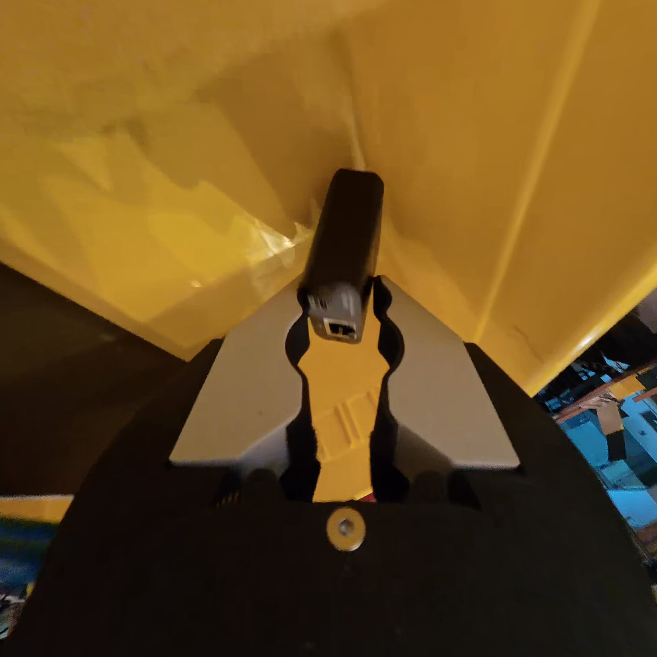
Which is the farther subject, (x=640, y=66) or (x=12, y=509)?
(x=12, y=509)

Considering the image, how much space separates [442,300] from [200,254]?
105mm

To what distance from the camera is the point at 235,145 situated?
106 millimetres

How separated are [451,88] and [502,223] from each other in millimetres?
31

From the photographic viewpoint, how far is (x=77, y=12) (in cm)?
7.3

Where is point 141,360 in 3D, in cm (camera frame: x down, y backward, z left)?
(1.5, -16.9, 9.4)

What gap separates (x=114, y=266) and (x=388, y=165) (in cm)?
11.1

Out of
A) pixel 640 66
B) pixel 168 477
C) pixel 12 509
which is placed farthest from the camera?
pixel 12 509

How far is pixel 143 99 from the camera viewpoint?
8.9 cm

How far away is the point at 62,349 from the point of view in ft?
0.446

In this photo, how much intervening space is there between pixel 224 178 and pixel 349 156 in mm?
49

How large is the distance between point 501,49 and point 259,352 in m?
0.082

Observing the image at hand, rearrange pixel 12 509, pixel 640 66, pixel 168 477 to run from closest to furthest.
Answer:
1. pixel 640 66
2. pixel 168 477
3. pixel 12 509

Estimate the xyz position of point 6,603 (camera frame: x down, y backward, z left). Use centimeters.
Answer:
(158.5, -208.8, 186.2)

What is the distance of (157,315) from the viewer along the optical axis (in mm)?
158

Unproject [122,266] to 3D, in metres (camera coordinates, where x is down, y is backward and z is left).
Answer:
(-0.025, -0.130, 0.081)

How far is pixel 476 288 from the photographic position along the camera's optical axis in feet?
0.328

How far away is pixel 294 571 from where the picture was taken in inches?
1.88

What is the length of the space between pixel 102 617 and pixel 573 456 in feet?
0.265

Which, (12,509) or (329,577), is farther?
(12,509)

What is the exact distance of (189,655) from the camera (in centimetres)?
4.2

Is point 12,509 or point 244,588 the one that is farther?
point 12,509

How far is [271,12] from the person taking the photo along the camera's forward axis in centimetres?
8.2
